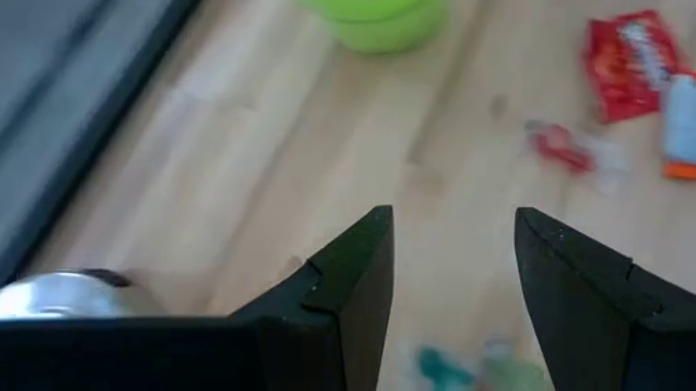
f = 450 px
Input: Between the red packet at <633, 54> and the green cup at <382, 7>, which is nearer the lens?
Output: The green cup
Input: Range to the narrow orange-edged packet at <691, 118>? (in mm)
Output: 307 mm
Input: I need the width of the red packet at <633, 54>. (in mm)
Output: 69 mm
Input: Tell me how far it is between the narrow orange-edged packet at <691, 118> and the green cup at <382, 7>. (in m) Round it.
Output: 0.22 m
